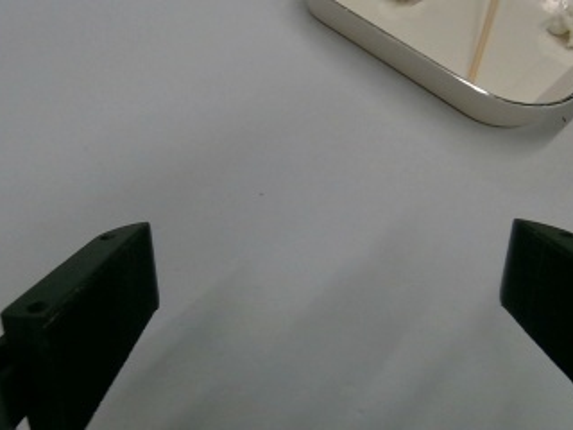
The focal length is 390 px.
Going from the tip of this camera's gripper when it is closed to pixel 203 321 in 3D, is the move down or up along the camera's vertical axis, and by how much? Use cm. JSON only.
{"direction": "down", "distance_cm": 2.5}

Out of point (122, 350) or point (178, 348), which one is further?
point (178, 348)

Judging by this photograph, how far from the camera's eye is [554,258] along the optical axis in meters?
0.076

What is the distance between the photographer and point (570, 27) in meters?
0.196

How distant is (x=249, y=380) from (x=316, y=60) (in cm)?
14.8

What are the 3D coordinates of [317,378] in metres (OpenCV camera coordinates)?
(0.009, 0.048, 0.113)

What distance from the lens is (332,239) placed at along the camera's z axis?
13.7 centimetres

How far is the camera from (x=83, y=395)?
6.5cm

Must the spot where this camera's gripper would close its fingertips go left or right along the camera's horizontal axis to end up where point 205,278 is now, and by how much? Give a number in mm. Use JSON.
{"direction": "left", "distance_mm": 37}

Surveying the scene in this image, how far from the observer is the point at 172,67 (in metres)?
0.182

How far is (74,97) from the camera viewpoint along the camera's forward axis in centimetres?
16.9

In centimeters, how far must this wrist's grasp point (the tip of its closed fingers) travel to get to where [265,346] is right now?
3.6

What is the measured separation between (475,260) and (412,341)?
0.039 meters

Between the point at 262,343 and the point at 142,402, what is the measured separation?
3.7cm

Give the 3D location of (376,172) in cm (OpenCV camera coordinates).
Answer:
(3.6, -1.7, 15.4)

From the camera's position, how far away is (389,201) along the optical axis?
0.147m

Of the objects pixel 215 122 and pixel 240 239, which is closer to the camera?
pixel 240 239

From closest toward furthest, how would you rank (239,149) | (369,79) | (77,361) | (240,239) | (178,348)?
(77,361), (178,348), (240,239), (239,149), (369,79)

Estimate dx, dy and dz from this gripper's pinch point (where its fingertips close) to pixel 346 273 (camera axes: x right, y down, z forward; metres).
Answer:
(0.010, 0.012, 0.017)

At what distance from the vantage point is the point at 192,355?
115 mm

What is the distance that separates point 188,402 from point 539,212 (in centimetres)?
14.1

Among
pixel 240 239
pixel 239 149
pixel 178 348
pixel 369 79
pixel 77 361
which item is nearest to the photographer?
pixel 77 361

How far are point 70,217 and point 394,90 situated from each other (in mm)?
146

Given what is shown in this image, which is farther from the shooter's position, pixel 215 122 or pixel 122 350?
pixel 215 122

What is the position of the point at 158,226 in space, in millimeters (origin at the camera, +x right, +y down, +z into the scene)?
(-45, 4, 137)

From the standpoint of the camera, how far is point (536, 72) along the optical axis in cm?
18.9

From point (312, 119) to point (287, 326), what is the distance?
90 mm
